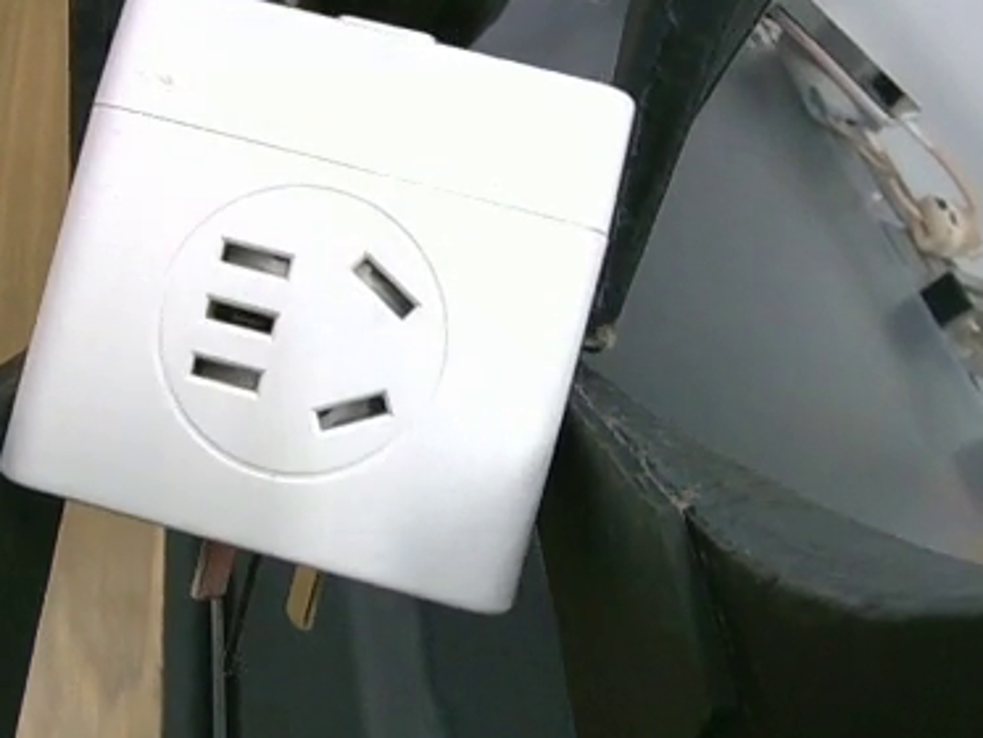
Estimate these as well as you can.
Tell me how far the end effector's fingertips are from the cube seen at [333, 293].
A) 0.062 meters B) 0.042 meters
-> B
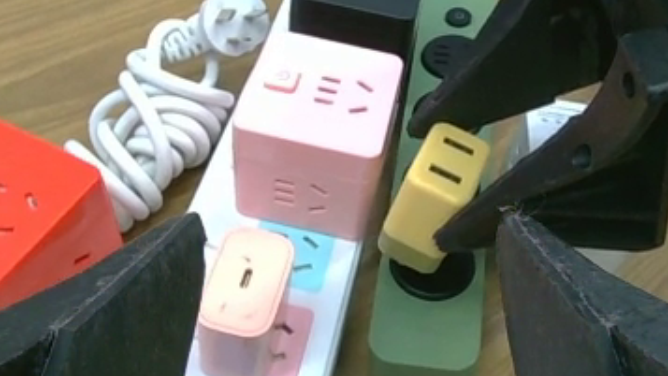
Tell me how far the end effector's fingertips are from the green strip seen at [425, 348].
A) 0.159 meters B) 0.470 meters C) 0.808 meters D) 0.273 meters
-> A
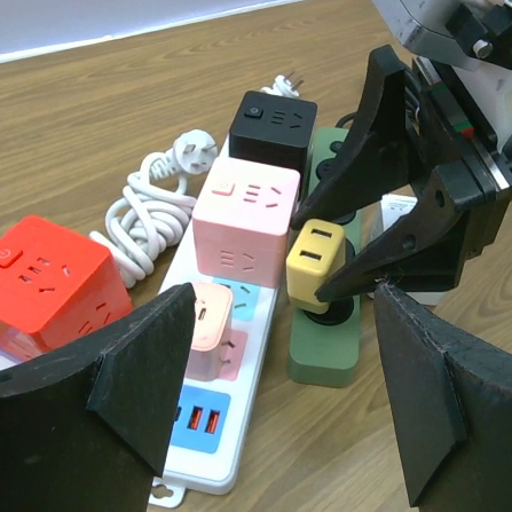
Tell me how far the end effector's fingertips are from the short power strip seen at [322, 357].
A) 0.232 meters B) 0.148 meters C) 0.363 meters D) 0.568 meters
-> B
